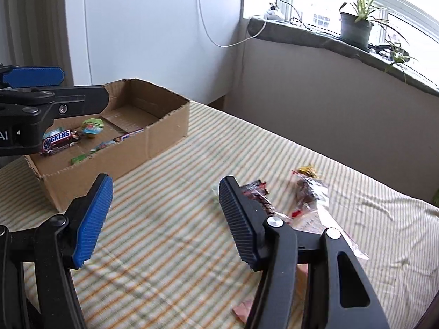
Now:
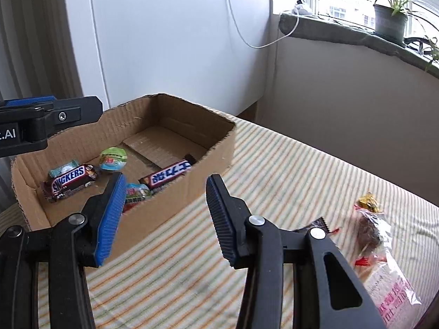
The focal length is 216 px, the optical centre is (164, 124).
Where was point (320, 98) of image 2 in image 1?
[282, 95]
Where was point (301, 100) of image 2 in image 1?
[265, 96]
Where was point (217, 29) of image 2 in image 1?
[187, 29]
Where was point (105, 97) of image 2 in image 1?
[89, 78]
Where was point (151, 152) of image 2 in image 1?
[123, 123]
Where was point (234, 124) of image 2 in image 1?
[188, 101]
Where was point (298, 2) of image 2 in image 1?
[271, 8]
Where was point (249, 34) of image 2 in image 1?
[217, 35]
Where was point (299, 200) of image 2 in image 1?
[241, 163]
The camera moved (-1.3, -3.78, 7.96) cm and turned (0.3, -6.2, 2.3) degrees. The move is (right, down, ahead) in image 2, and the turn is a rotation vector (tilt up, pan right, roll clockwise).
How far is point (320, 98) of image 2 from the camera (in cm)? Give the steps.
Match in image 1: (282, 95)
Lens distortion: too large to triangulate
Estimated depth ≈ 57.3 cm
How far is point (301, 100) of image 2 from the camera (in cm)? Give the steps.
Match in image 1: (265, 96)
Lens distortion: too large to triangulate
Estimated depth ≈ 63.5 cm
